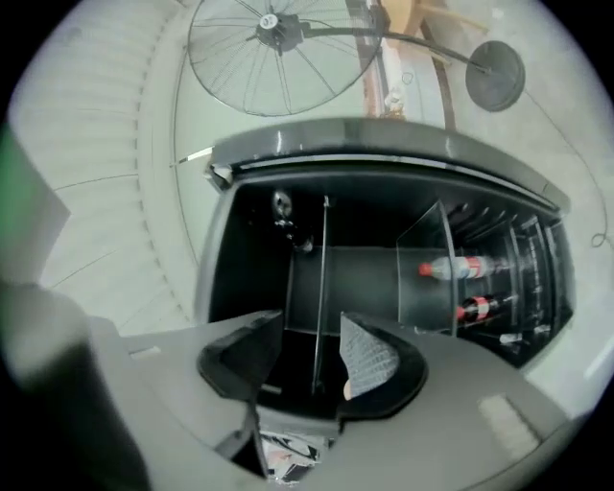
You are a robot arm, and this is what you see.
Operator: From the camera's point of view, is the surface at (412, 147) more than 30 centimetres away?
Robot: no
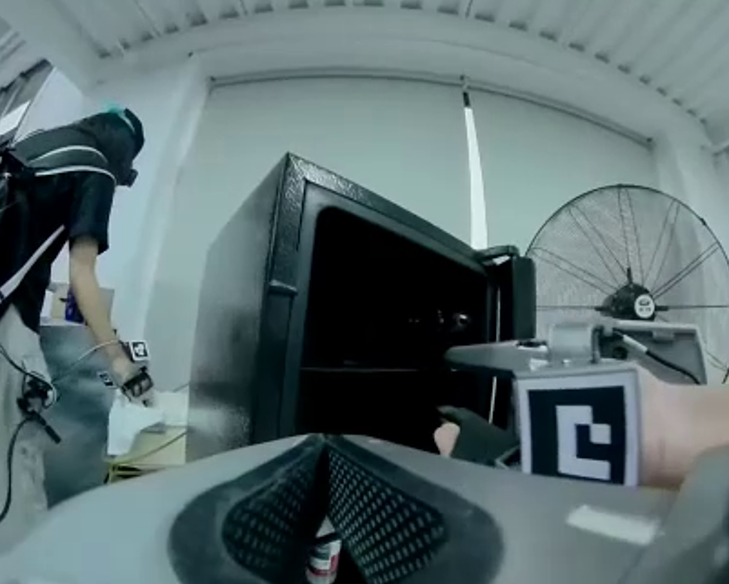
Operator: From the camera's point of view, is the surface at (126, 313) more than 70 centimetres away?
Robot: yes
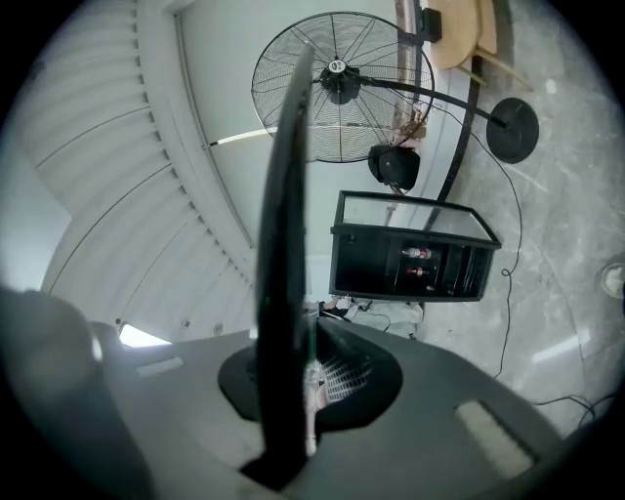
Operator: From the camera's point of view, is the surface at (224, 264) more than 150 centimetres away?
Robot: yes
